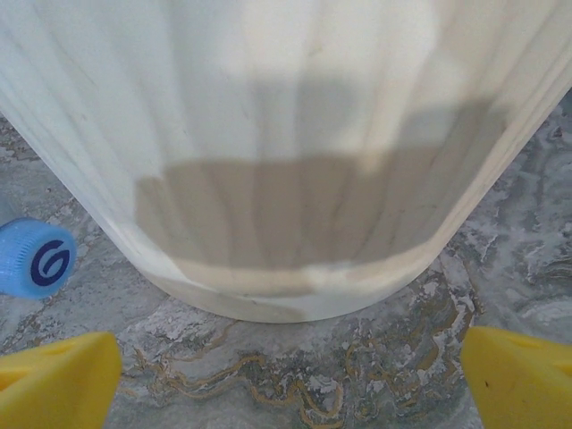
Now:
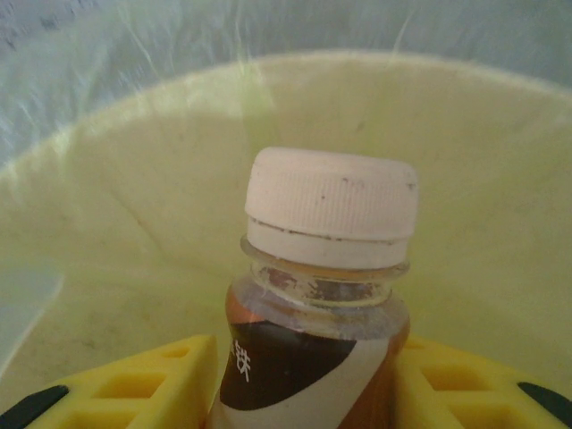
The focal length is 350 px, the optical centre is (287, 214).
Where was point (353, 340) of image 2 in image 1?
moved
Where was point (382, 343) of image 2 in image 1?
moved
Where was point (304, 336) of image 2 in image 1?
moved
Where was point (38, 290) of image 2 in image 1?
out of view
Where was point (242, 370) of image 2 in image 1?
moved
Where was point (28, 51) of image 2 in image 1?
out of view
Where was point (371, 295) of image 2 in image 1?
moved
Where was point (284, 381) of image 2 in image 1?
moved
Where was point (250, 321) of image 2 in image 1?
moved
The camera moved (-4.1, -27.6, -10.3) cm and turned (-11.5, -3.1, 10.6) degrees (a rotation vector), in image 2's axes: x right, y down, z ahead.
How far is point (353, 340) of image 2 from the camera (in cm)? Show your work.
In image 1: it moved, so can't triangulate
Depth by eye ~ 6.3 cm
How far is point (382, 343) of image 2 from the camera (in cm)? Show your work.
In image 1: it moved, so can't triangulate
Depth by eye ~ 6.6 cm
